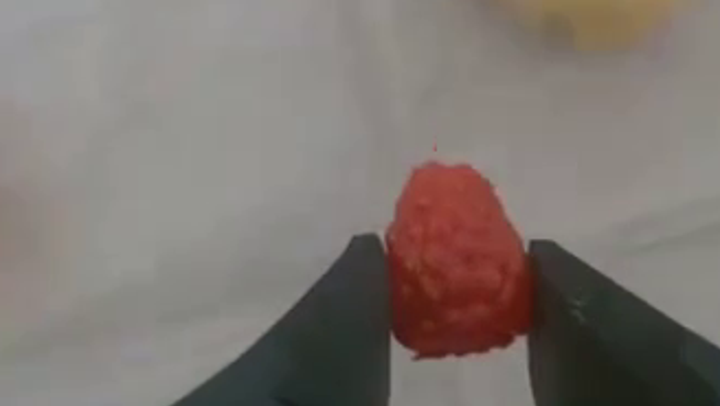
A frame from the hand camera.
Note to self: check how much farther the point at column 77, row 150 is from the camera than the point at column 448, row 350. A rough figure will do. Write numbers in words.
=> ninety-two millimetres
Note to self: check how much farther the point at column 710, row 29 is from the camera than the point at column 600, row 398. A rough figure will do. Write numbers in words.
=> one hundred four millimetres
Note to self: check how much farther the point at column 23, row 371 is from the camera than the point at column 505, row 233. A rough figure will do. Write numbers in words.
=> eighty-three millimetres
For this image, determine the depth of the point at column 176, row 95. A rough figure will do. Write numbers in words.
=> one hundred eighty-eight millimetres
